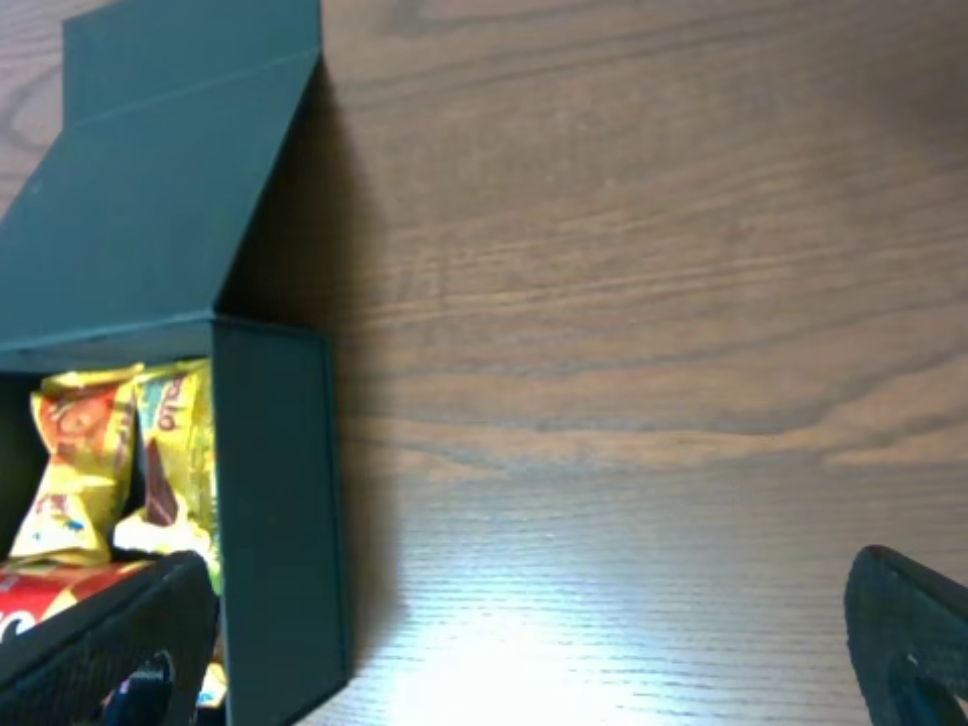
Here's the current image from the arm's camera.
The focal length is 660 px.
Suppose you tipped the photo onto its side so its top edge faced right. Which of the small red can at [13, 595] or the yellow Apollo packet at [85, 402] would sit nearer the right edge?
the yellow Apollo packet
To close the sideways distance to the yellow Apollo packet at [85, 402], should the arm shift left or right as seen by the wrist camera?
left
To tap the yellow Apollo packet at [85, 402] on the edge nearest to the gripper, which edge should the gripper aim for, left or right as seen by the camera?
right
